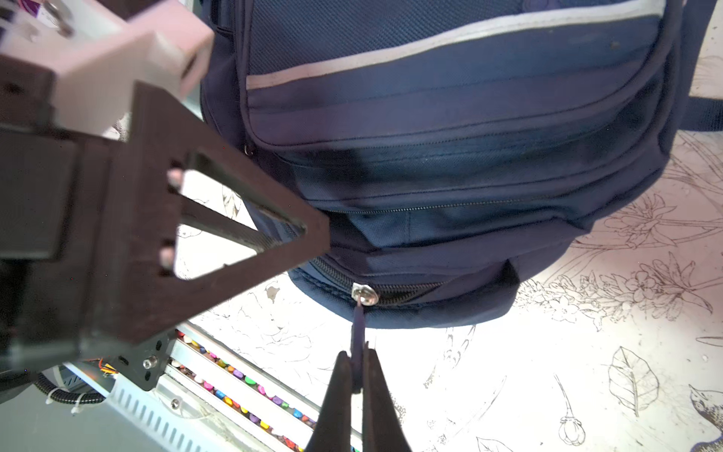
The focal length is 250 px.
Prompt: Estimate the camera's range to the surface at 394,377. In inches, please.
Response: 9.2in

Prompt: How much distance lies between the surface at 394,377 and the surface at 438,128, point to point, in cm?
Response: 21.2cm

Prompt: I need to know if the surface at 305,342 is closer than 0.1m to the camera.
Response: no

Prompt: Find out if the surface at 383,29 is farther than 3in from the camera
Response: yes

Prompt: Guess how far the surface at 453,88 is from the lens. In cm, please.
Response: 11.2cm

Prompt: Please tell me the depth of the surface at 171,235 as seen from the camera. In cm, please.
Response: 6.4cm

